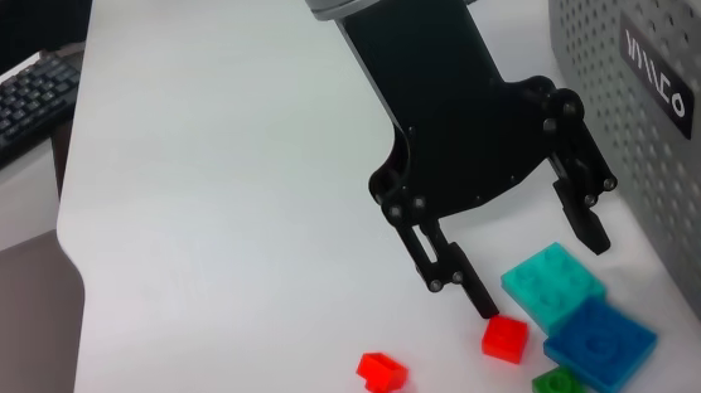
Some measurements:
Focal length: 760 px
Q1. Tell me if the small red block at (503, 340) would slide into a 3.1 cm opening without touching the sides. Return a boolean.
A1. true

